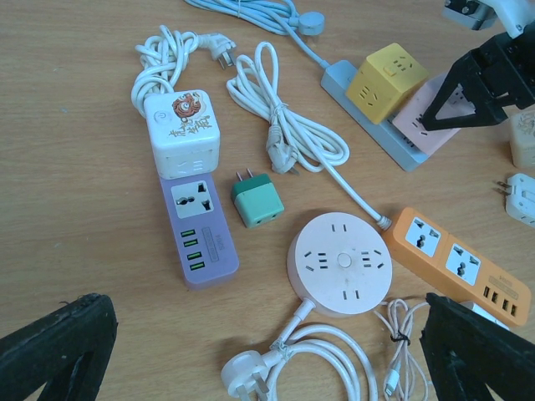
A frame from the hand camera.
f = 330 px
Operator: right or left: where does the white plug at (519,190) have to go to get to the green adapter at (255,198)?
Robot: Left.
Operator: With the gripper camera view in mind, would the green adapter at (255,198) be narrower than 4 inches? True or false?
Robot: True.
